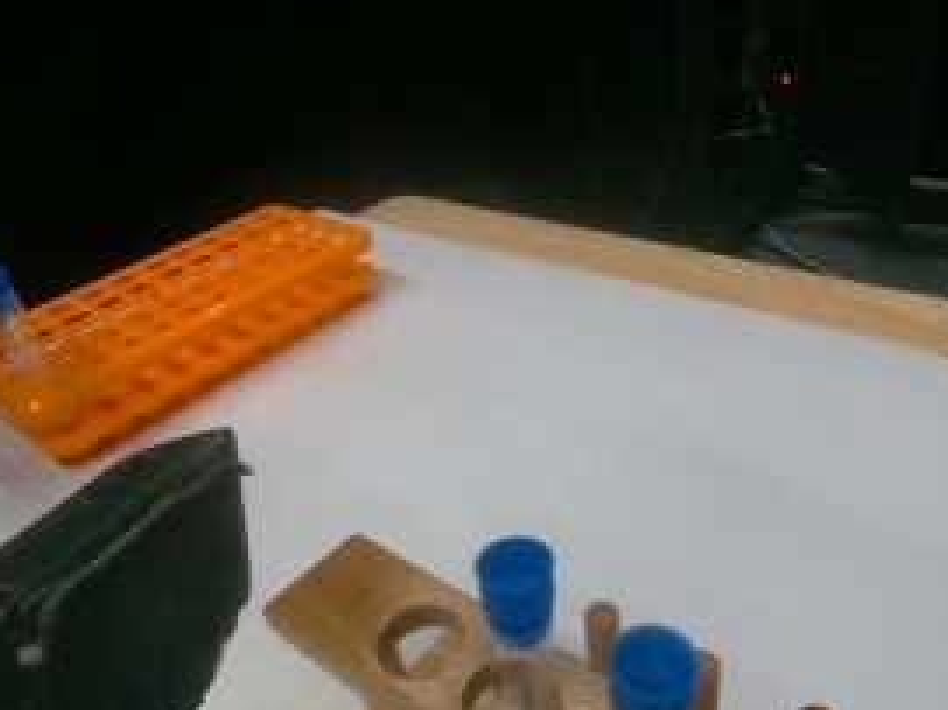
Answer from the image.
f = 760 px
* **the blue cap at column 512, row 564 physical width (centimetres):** 1.5
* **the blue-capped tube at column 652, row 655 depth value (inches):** 5.4
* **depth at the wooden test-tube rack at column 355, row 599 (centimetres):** 20.4
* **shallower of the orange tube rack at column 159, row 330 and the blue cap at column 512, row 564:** blue cap
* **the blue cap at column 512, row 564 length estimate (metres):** 0.022
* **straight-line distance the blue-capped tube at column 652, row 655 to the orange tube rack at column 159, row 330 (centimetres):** 39.9
